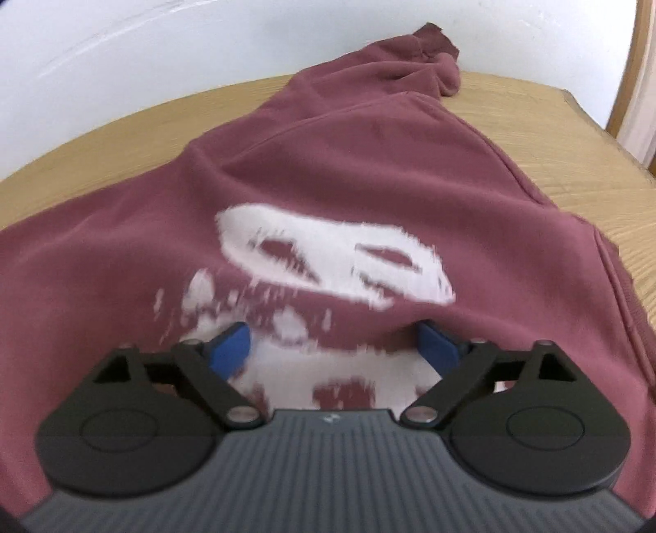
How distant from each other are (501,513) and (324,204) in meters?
0.193

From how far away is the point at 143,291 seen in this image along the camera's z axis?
0.517 ft

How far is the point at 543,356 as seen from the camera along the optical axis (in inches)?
3.09

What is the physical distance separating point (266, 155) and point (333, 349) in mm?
149

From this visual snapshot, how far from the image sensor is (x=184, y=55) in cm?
31.7

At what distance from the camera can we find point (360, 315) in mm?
138

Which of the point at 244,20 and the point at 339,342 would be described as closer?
the point at 339,342

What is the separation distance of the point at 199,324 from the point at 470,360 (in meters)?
0.124

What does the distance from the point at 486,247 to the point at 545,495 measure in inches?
6.55

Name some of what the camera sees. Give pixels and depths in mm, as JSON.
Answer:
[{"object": "bunched sleeve", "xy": [431, 61], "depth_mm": 367}, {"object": "sweatshirt", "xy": [369, 176], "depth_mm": 199}]

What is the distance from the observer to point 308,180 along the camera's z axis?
20.6cm

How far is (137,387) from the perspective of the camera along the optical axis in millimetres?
63

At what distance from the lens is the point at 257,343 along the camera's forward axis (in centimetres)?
14.0

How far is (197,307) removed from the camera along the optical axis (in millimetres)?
147

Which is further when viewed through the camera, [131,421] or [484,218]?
[484,218]

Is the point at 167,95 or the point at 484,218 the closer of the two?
the point at 484,218

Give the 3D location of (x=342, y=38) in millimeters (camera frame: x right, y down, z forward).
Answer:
(11, -343, 345)

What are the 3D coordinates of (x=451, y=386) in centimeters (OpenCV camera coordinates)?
(2.9, 2.8, 7.1)
